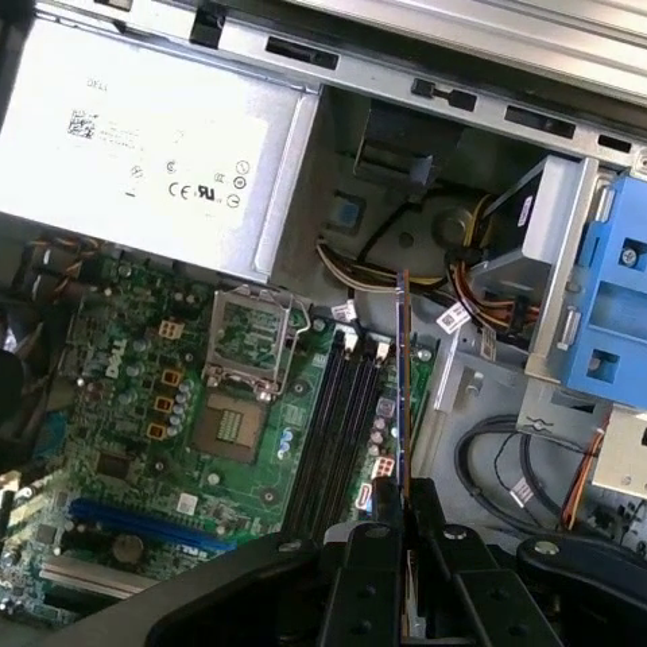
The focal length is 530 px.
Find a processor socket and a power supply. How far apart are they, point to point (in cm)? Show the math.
Processor socket: pixel (240, 413), depth ≈ 35.0 cm
Power supply: pixel (138, 150), depth ≈ 20.6 cm
Gap in the image plane ≈ 12.5 cm
Depth gap = 35.0 − 20.6 = 14.4 cm
Total distance = √(gap in the image plane² + depth gap²) = √(12.5² + 14.4²) = 19.1 cm
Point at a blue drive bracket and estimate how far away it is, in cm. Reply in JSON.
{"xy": [636, 290], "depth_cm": 19.8}
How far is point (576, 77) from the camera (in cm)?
19.1
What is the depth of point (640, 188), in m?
0.197
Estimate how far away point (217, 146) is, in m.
0.206
